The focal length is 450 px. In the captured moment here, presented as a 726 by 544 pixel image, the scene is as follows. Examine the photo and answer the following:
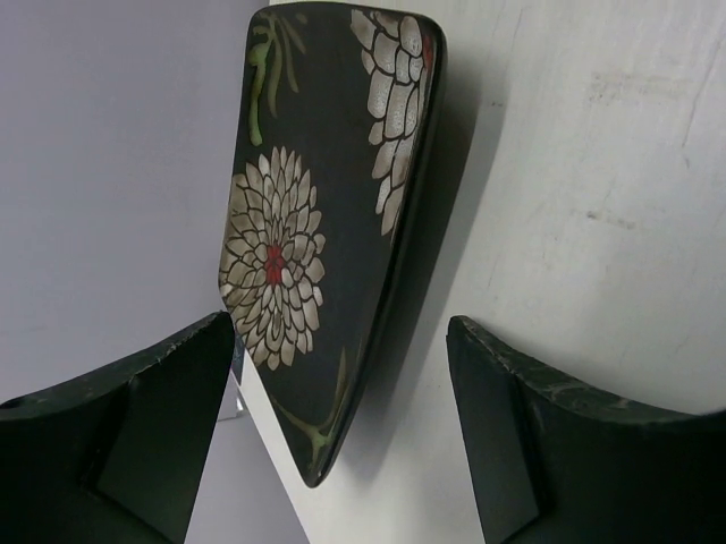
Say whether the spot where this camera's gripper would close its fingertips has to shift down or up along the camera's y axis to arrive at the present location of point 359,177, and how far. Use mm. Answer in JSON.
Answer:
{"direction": "up", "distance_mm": 59}

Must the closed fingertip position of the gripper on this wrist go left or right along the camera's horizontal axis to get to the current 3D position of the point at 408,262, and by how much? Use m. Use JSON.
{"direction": "right", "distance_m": 0.027}

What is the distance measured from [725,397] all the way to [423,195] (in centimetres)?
10.8

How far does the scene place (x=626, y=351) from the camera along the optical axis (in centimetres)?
10.4

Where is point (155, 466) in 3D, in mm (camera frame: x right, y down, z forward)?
(-42, 41, 94)

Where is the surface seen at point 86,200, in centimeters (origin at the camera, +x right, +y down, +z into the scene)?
(-19.2, -5.5, 31.6)

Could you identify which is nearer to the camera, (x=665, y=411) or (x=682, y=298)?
(x=665, y=411)

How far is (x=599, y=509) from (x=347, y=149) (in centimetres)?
16.7

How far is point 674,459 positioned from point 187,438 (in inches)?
3.99

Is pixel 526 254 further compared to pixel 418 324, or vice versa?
pixel 418 324

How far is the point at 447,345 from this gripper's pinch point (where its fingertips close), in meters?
0.038

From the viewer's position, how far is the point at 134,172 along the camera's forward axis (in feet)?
1.063

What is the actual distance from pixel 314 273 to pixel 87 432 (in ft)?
0.539

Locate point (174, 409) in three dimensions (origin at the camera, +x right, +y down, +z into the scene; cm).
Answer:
(-4.2, 3.1, 10.3)

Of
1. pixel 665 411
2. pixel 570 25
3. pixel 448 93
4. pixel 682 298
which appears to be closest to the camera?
pixel 665 411

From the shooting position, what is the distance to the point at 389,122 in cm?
16.7

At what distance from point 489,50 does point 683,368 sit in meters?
0.105

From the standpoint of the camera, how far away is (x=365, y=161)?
185 millimetres

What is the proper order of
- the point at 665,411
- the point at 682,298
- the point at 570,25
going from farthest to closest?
1. the point at 570,25
2. the point at 682,298
3. the point at 665,411

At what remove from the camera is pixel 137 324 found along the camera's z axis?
0.365 m

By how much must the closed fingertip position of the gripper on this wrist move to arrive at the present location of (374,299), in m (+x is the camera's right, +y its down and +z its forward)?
(0.013, -0.008, 0.018)

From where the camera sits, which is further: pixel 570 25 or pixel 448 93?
pixel 448 93

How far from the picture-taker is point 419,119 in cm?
14.0

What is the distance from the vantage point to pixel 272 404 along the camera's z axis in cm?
24.0

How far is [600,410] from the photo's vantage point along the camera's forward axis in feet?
0.229

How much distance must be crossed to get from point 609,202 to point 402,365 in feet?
0.332

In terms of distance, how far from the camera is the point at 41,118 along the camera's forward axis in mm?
287
